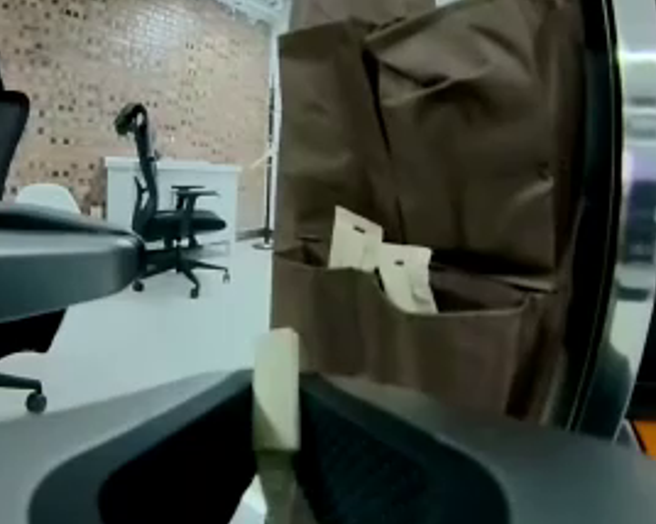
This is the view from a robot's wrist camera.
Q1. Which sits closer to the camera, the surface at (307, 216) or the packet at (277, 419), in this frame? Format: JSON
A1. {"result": "packet at (277, 419)"}

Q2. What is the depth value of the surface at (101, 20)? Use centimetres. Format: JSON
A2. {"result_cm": 234.0}

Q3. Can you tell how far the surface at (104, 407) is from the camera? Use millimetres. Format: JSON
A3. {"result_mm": 75}

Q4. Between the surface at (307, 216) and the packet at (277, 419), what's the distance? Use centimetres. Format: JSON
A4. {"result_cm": 26.1}

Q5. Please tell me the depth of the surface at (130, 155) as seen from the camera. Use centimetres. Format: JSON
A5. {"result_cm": 291.3}

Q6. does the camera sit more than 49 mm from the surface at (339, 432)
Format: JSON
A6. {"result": true}

